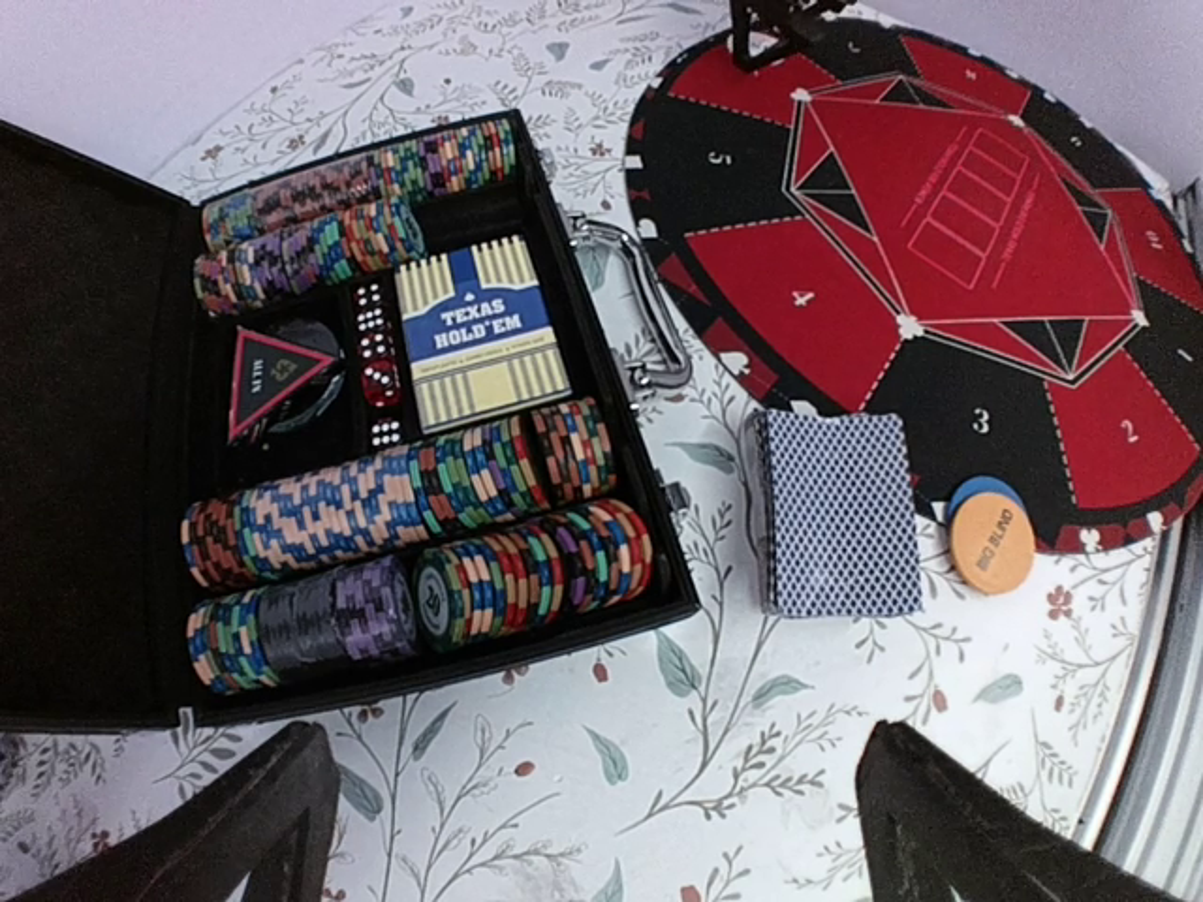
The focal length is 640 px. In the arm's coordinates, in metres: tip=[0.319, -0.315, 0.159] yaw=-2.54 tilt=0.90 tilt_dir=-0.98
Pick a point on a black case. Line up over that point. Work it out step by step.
Black case: pixel (115, 367)
Going straight down, the gripper lands at: (595, 746)
Offset right in the image ≈ -0.231 m
Offset up in the image ≈ 0.146 m
Image right, in the arm's axes = (cos(yaw), sin(yaw)) = (cos(-2.54), sin(-2.54)) = (-0.824, -0.566)
Image up, in the arm's axes = (-sin(yaw), cos(yaw)) = (0.566, -0.824)
Move = offset right · image right + offset up · image up = -0.231 · (-0.824, -0.566) + 0.146 · (0.566, -0.824) = (0.273, 0.010) m
Target = tip + move = (0.319, -0.315) + (0.273, 0.010) = (0.592, -0.305) m
Distance to move = √(0.273² + 0.010²) = 0.273 m
Lined up to begin with (within 0.02 m)? 0.273 ≥ 0.02, so no
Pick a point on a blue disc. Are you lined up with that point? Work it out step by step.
Blue disc: pixel (984, 483)
Going straight down, the gripper lands at: (595, 746)
Offset right in the image ≈ 0.187 m
Offset up in the image ≈ 0.106 m
Image right, in the arm's axes = (cos(yaw), sin(yaw)) = (cos(-2.54), sin(-2.54)) = (-0.824, -0.566)
Image up, in the arm's axes = (-sin(yaw), cos(yaw)) = (0.566, -0.824)
Move = offset right · image right + offset up · image up = 0.187 · (-0.824, -0.566) + 0.106 · (0.566, -0.824) = (-0.094, -0.193) m
Target = tip + move = (0.319, -0.315) + (-0.094, -0.193) = (0.225, -0.508) m
Distance to move = √((-0.094)² + (-0.193)²) = 0.215 m
Lined up (within 0.02 m)? 0.215 ≥ 0.02, so no
